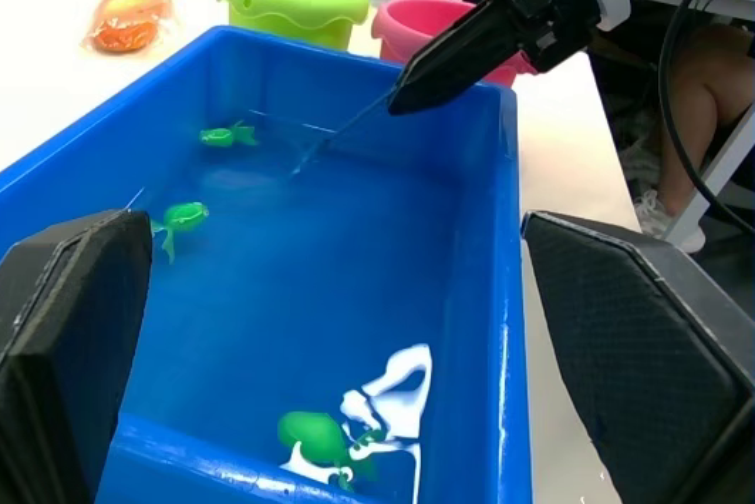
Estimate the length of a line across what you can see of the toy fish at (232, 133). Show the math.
True span ≈ 3.7 cm
Edges: (200, 137), (253, 132)
Span in pixels = sqrt((253 - 200)^2 + (137 - 132)^2) = 53 px
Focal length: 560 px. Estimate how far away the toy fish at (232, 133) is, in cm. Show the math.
Depth = focal length * true span / span in pixels = 560 * 3.7 / 53 = 39.1 cm
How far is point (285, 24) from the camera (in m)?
0.38
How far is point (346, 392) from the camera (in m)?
0.22
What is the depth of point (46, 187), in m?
0.22
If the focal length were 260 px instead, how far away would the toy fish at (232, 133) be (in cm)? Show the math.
Depth = focal length * true span / span in pixels = 260 * 3.7 / 53 = 18.2 cm
